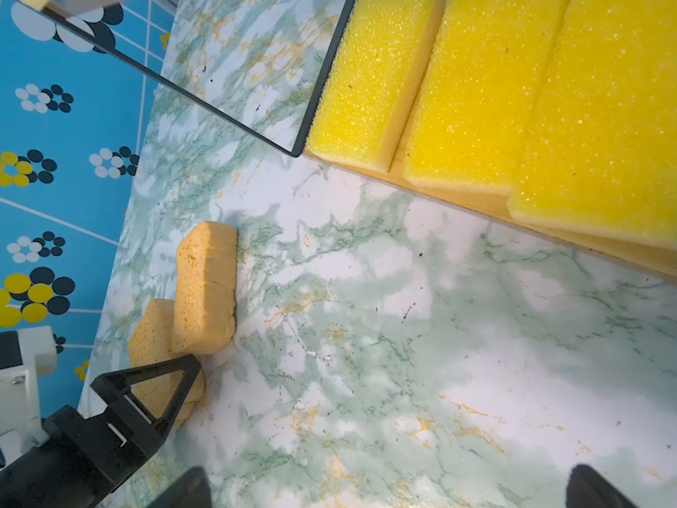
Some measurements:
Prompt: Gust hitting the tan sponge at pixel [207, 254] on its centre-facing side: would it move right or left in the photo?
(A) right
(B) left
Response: (B)

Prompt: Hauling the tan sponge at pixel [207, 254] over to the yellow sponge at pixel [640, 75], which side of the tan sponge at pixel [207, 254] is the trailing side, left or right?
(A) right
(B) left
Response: (B)

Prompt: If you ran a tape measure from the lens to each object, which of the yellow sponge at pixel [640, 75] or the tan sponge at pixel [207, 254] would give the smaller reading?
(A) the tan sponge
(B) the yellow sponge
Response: (B)

